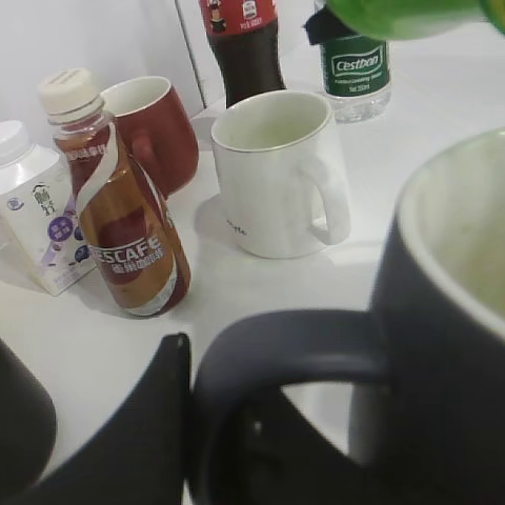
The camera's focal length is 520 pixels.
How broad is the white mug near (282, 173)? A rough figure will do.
85 mm

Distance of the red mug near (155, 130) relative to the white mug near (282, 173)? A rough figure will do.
155 mm

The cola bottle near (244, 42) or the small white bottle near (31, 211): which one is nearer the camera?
the small white bottle

